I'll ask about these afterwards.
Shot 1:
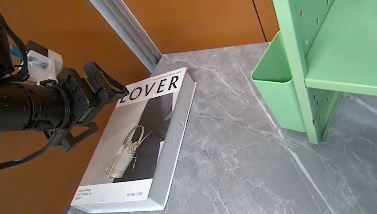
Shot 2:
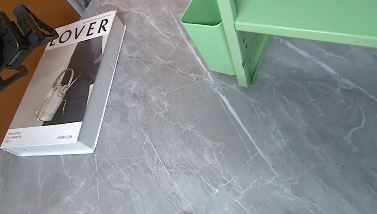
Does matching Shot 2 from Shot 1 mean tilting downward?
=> yes
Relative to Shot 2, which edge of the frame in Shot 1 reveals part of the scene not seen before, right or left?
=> left
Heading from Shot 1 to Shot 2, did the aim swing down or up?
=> down
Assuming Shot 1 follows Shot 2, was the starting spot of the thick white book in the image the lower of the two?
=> no
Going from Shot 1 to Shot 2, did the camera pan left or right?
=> right
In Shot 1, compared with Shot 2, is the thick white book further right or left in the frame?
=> right
